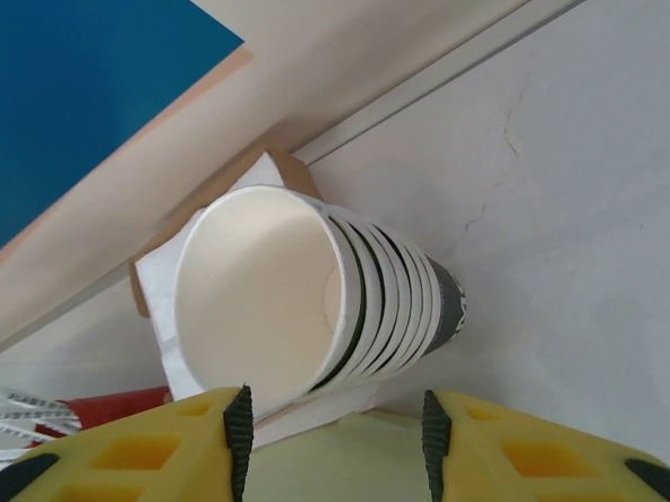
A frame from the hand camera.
the spot at pixel column 99, row 185 distance to camera: 42 cm
the spot at pixel column 472, row 171 depth estimate: 34 cm
the spot at pixel column 575, row 86 camera depth: 31 cm
nearer to lens (the spot at pixel column 134, row 275 / the spot at pixel column 523, row 33): the spot at pixel column 523, row 33
measured depth of the spot at pixel column 662, row 35: 29 cm
the spot at pixel column 529, row 449 distance to camera: 7 cm
the spot at pixel column 134, row 275 to the spot at pixel column 662, row 35 dist: 49 cm
